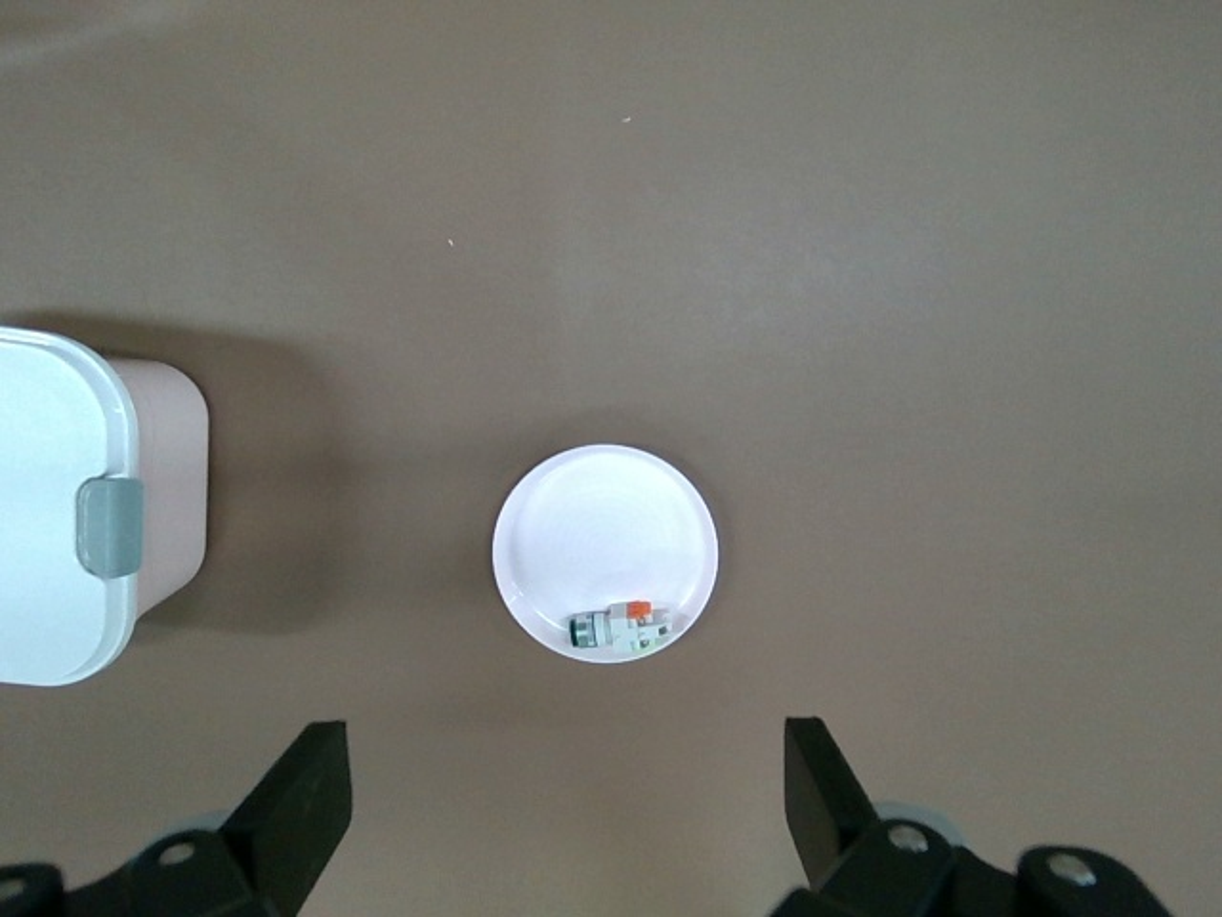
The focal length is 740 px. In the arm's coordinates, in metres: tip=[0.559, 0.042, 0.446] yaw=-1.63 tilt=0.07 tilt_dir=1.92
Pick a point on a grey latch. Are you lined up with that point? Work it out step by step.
Grey latch: at (107, 505)
Spot straight below the gripper: (631, 456)
Gap right in the picture ≈ -0.330 m
Gap up in the picture ≈ -0.010 m
Picture right, in the arm's axes = (cos(yaw), sin(yaw)) = (cos(-1.63), sin(-1.63)) = (-0.059, -0.998)
Picture up, in the arm's axes = (-sin(yaw), cos(yaw)) = (0.998, -0.059)
Move = gap right * picture right + gap up * picture up = -0.330 * (-0.059, -0.998) + (-0.010) * (0.998, -0.059) = (0.009, 0.330) m
Goal = tip + move = (0.559, 0.042) + (0.009, 0.330) = (0.568, 0.372) m
Length of the move = sqrt(0.009^2 + 0.330^2) = 0.330 m
Lined up (within 0.02 m)? 0.330 >= 0.02, so no
